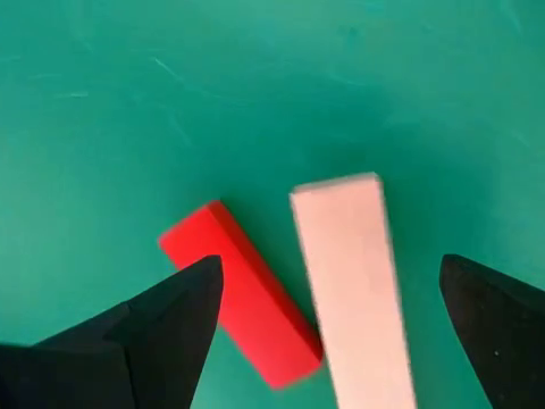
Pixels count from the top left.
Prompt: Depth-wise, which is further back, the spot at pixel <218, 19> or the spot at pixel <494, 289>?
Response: the spot at pixel <218, 19>

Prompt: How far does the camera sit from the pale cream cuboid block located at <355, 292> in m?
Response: 0.12 m

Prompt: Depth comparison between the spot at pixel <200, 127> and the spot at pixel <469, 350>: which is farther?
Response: the spot at pixel <200, 127>

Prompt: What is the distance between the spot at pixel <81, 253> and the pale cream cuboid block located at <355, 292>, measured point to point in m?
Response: 0.12 m

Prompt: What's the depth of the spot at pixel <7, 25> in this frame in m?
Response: 0.14 m

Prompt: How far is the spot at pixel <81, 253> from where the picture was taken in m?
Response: 0.16 m

